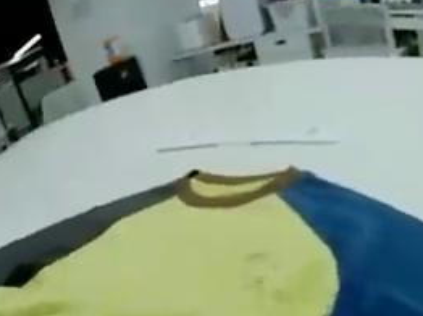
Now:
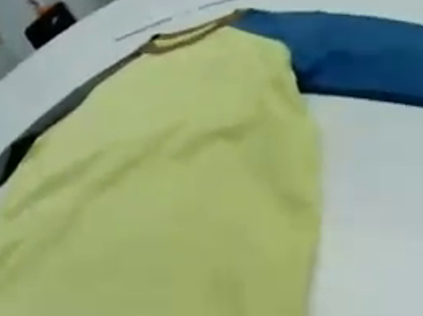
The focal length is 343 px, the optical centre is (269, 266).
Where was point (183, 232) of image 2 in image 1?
out of view
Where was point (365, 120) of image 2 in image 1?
out of view
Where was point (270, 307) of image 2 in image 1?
out of view
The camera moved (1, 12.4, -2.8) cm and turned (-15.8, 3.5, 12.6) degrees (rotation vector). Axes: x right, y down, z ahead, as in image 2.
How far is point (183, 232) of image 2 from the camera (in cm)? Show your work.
In image 1: out of view, so can't triangulate
Estimated depth ~ 18.0 cm
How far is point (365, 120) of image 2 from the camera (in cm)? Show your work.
In image 1: out of view, so can't triangulate
Estimated depth ~ 19.0 cm
